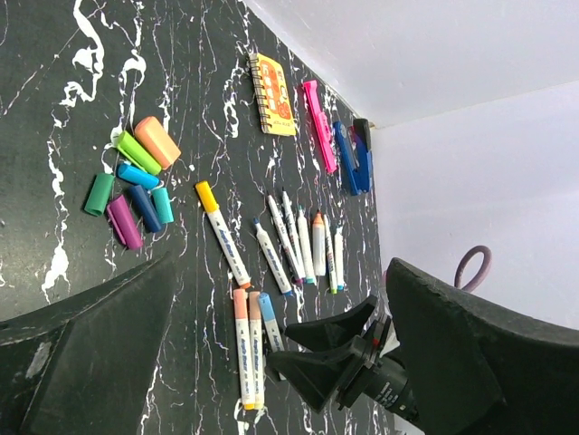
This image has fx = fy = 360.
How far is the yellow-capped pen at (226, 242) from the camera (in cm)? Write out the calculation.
Physical size ≈ 12.0 cm
Opposite edges: (200, 182), (246, 287)
Size in pixels = sqrt((246 - 200)^2 + (287 - 182)^2) = 115 px
Depth = focal length * physical size / size in pixels = 360 * 12.0 / 115 = 37.6 cm
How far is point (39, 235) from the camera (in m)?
0.22
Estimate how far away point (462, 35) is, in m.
0.59
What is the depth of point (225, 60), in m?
0.42
